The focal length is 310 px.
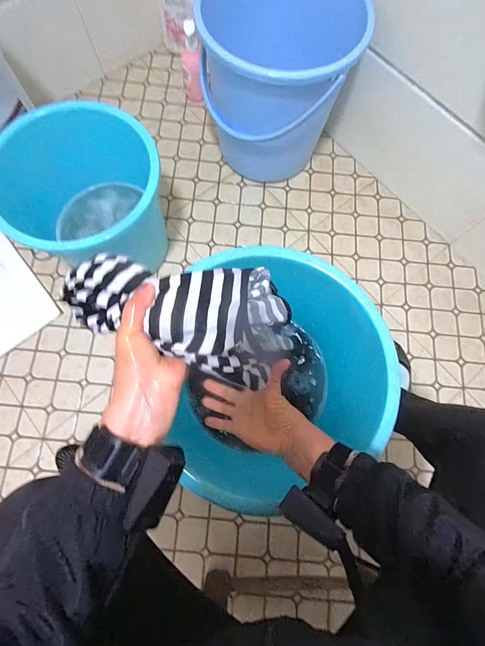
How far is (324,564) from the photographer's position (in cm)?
70.6

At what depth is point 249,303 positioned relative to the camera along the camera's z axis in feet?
1.115

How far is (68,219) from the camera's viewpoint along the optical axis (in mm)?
798

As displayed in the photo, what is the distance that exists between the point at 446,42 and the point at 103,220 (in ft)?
2.868

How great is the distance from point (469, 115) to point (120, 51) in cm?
108.0

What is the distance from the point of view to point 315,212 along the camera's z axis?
3.092 ft

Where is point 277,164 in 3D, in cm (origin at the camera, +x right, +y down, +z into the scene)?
(10.4, -47.8, 93.0)

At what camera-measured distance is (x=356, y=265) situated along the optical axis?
900 mm

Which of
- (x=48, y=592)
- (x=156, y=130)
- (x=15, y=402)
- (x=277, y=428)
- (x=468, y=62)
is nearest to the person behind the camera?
(x=48, y=592)

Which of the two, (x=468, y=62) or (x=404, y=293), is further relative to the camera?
(x=404, y=293)

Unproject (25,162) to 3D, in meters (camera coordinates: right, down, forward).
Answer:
(-0.460, -0.341, 0.653)

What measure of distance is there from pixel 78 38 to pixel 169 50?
300mm

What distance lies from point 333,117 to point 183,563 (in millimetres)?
1278

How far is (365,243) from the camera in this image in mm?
914

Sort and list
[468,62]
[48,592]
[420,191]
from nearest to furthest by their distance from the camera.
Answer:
[48,592] → [468,62] → [420,191]

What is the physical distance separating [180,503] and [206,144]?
1051 mm

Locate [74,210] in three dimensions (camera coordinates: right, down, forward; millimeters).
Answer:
(-434, -292, 797)

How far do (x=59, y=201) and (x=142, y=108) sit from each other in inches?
19.55

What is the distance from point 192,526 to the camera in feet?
2.391

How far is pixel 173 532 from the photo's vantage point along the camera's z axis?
0.719 metres

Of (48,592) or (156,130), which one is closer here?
(48,592)

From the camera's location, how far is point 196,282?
32.0cm

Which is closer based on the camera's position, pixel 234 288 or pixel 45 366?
pixel 234 288
